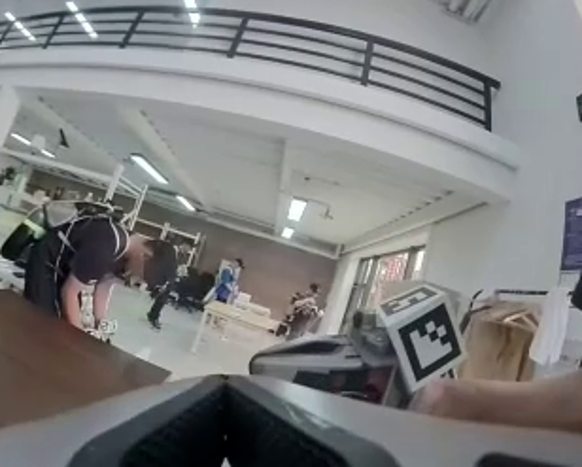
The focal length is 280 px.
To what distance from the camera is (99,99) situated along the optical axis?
2199mm

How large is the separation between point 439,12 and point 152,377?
4.239 meters

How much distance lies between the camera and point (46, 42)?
2.304 metres

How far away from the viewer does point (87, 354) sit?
0.700 m

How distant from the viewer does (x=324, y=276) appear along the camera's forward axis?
629.9 centimetres

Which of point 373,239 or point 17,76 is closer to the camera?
point 17,76

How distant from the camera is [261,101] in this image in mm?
2129

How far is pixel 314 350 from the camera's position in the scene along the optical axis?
0.923 feet

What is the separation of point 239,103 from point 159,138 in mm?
1957

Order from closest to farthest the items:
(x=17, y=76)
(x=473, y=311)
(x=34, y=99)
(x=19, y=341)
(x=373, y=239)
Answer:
1. (x=19, y=341)
2. (x=473, y=311)
3. (x=17, y=76)
4. (x=34, y=99)
5. (x=373, y=239)

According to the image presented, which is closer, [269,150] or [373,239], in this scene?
[269,150]

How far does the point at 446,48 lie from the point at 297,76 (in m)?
1.867

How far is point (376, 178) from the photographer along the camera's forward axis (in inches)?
130.56

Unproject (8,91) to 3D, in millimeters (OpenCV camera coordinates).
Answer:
(-3085, -1677, 2010)

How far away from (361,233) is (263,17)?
407.1 cm

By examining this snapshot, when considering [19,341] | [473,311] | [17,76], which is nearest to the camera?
[19,341]

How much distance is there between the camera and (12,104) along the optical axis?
6.909ft

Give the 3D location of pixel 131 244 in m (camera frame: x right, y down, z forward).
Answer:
(-0.753, 0.056, 1.209)

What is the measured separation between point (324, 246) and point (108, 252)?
5476 millimetres

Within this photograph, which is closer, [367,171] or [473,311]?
[473,311]

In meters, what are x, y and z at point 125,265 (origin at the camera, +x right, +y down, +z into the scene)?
(-0.785, 0.160, 1.206)

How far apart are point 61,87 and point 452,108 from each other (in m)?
3.794

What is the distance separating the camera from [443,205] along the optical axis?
10.301 ft
